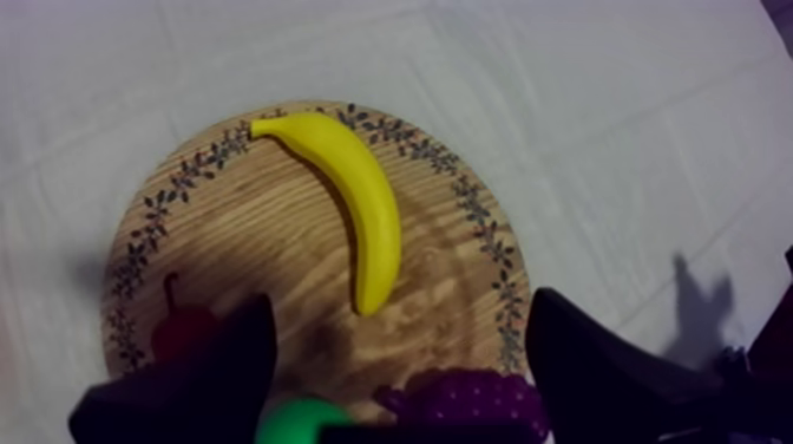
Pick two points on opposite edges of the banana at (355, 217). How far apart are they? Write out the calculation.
Real size ≈ 13.5 cm
Edge pixels: (294, 113), (393, 281)
Size in pixels = sqrt((393 - 294)^2 + (281 - 113)^2) = 195 px
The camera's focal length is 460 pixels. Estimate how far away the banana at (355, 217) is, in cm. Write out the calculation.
Distance from the camera = focal length * real size / size in pixels = 460 * 13.5 / 195 = 31.8 cm
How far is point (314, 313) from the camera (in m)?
0.32
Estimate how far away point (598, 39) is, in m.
0.45
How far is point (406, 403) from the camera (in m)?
0.31
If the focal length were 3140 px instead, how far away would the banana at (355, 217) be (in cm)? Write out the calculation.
Distance from the camera = focal length * real size / size in pixels = 3140 * 13.5 / 195 = 217.4 cm
